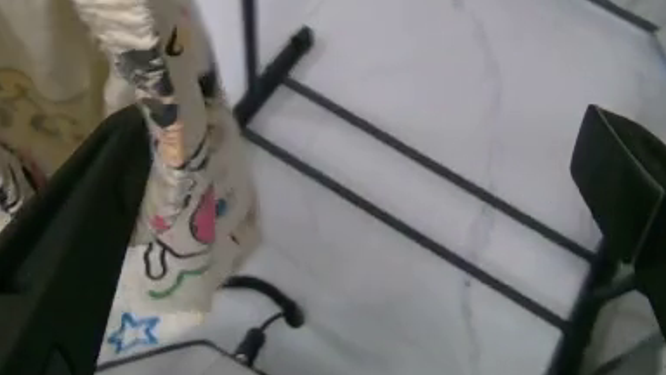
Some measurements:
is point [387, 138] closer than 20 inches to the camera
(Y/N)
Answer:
N
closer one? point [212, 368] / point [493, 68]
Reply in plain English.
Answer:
The closer one is point [212, 368].
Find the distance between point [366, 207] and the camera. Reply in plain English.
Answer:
Roughly 42.0 inches.
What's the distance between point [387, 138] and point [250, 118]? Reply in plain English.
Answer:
That's roughly 10.8 inches.
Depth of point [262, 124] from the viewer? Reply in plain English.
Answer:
Approximately 44.1 inches.
